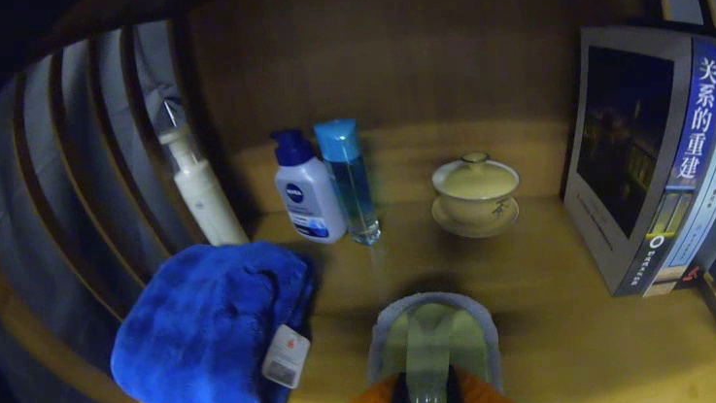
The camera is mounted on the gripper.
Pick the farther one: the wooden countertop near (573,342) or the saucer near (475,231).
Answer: saucer
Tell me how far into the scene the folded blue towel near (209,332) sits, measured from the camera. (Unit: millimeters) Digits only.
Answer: 180
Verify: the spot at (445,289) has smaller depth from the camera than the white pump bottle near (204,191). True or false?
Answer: True.
